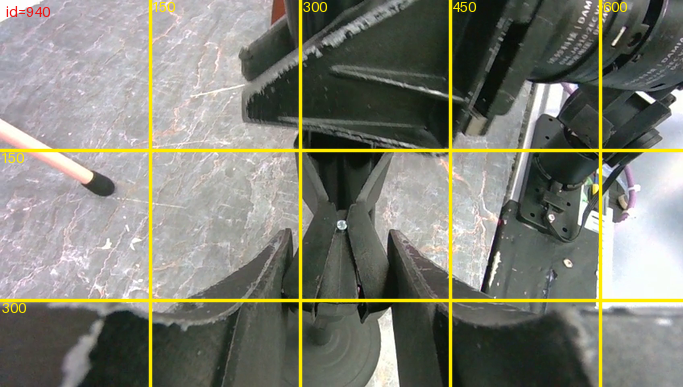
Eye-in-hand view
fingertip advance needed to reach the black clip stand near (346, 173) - 30 mm
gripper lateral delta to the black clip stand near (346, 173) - right: 2 mm
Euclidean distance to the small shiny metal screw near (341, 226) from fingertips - 14 mm
